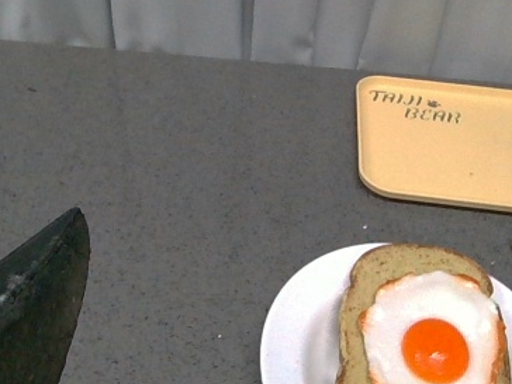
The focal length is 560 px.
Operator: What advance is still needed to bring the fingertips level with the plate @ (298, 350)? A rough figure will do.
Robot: about 16 cm
